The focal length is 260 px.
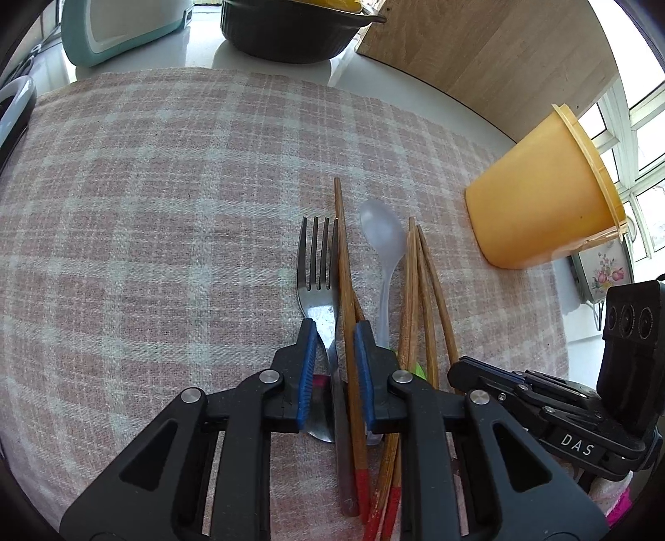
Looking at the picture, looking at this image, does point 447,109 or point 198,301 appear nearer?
point 198,301

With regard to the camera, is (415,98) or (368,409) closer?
(368,409)

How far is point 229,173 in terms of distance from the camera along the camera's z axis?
0.138m

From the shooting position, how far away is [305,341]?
3.95 inches

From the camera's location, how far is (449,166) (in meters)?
0.235

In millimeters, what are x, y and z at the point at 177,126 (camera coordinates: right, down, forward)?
(-106, -93, 132)

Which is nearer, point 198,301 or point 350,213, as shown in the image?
point 198,301

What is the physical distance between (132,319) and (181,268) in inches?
1.48

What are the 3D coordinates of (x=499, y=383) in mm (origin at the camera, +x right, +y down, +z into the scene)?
(96, 69, 112)

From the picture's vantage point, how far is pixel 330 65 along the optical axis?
0.226m

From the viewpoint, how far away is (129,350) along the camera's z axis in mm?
89

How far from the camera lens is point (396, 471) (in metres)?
0.101

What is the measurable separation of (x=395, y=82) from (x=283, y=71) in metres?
0.161

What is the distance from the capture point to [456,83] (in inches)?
12.22

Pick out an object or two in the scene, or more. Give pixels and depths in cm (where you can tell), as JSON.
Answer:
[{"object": "clear plastic spoon", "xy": [382, 232]}, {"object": "teal appliance", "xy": [124, 29]}, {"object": "metal fork", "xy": [320, 304], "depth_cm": 13.3}, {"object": "wooden board", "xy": [498, 54]}, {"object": "orange plastic cup", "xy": [540, 199], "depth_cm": 14.2}, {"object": "pink checked cloth", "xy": [166, 207], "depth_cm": 11.7}]

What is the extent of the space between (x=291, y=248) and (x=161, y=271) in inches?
2.84

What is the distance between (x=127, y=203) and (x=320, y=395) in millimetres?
148

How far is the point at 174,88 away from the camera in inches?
5.51
